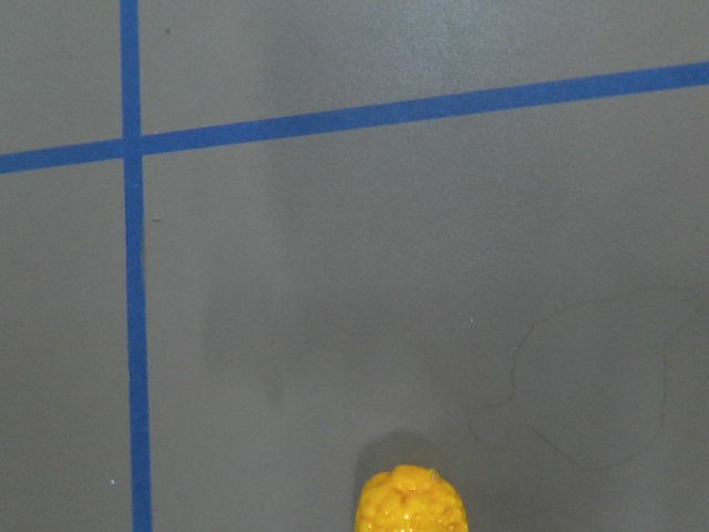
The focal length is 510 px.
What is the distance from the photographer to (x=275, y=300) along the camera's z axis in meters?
0.24

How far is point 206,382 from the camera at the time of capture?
246mm

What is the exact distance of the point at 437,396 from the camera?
0.23m

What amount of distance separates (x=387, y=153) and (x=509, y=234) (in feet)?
0.22

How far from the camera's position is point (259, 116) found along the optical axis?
0.821ft

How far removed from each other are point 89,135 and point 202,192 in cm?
7.0

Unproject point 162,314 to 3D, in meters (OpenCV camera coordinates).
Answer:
(-0.095, 0.025, 0.251)

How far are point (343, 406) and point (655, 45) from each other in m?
0.21

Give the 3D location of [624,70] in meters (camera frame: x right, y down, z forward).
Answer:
(0.120, -0.086, 0.227)

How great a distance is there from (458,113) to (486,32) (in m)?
0.04

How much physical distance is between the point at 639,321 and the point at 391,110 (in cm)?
14.5

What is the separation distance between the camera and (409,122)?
24.0 cm

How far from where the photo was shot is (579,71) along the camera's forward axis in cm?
23.0

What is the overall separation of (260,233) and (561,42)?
0.16m

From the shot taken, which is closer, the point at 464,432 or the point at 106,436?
the point at 464,432

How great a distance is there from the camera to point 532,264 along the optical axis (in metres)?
0.23

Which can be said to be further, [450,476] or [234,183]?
[234,183]

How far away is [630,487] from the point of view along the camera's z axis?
0.22 metres

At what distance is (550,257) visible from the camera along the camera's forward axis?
0.744 ft

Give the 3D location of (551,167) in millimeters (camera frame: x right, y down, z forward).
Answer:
(88, -43, 229)

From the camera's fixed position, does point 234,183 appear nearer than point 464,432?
No
